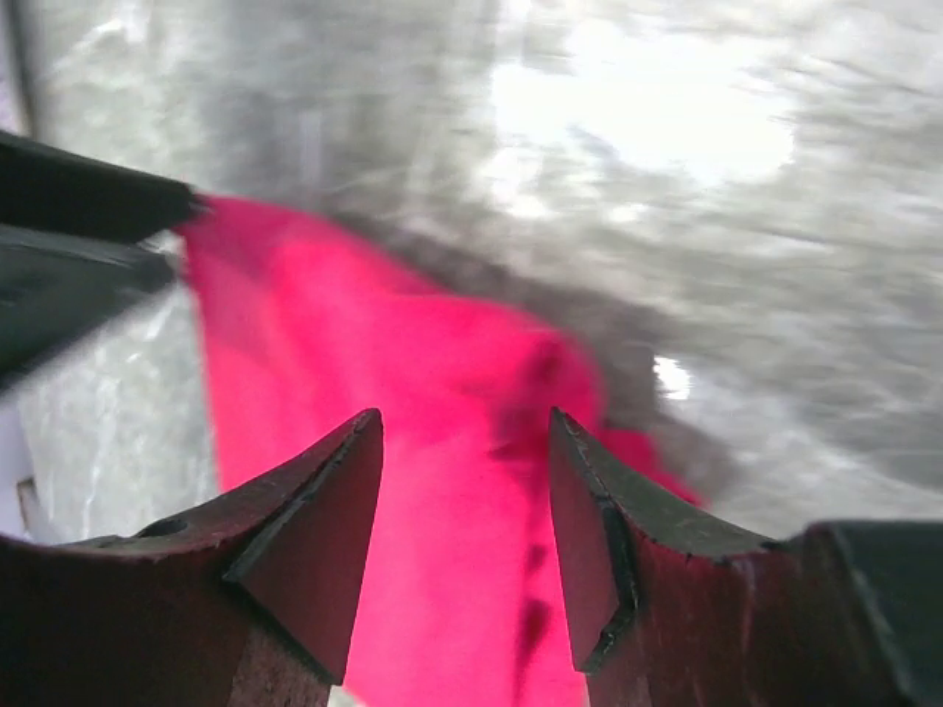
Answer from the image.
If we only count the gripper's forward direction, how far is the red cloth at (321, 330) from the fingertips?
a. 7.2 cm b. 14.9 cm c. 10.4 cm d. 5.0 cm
d
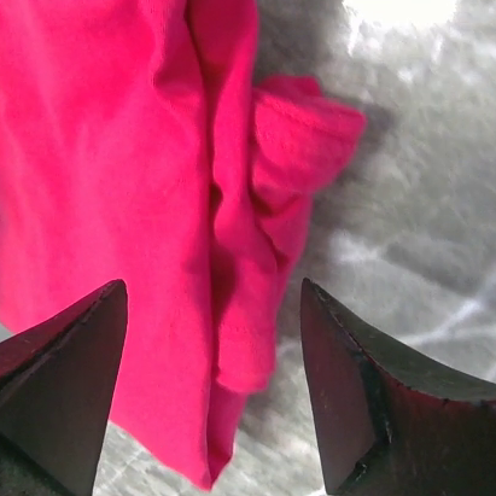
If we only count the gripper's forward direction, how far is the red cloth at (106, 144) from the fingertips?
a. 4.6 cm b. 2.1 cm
a
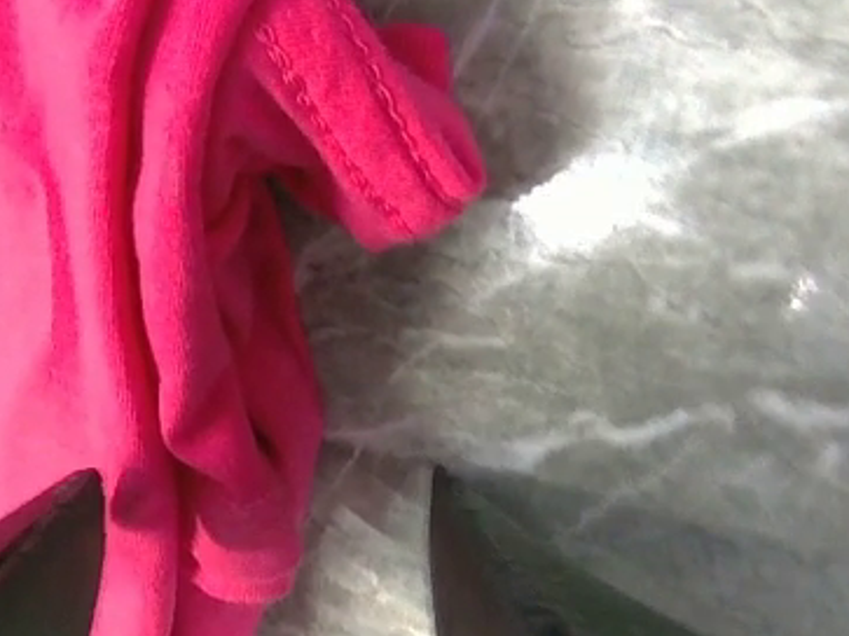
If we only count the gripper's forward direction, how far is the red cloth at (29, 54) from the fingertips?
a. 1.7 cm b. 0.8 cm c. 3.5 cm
c
